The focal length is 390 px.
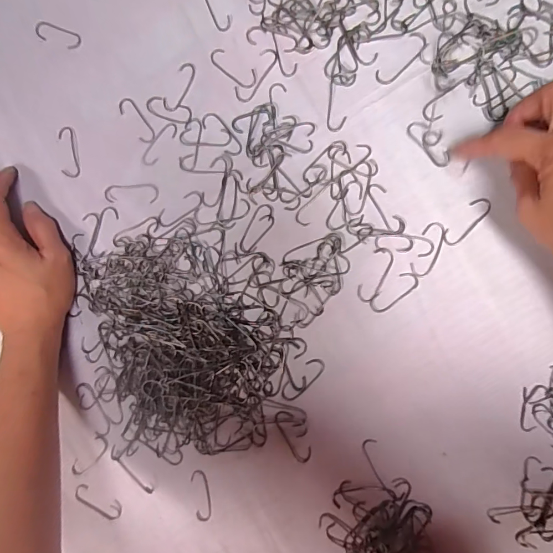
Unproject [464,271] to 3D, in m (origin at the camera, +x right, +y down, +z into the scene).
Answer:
(0.141, -0.004, 0.296)

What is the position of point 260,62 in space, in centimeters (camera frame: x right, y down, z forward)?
(-1.3, -17.1, 31.5)

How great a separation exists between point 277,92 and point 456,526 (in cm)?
36.3

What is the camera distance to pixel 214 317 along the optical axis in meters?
0.318

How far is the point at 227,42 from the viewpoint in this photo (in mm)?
319

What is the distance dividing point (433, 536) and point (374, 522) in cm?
4.4

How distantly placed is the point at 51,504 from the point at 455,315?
31.6 cm

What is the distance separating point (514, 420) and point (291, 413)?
16.6 cm

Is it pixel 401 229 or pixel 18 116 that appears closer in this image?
pixel 401 229

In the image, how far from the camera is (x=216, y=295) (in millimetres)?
320

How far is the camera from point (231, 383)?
1.037 ft

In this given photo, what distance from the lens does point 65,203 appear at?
1.100 ft

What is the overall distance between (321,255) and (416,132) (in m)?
0.118

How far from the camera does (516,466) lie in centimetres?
29.3

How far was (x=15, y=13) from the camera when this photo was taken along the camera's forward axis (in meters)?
0.339

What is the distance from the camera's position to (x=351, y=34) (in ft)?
1.006

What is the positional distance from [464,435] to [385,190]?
0.195 meters

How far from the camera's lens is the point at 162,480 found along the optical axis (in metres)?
0.325

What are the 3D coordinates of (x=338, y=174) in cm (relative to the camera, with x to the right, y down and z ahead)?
(4.9, -8.0, 30.9)

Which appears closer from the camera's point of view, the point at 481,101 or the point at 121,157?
the point at 481,101

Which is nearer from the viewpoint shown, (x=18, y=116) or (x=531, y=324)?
(x=531, y=324)
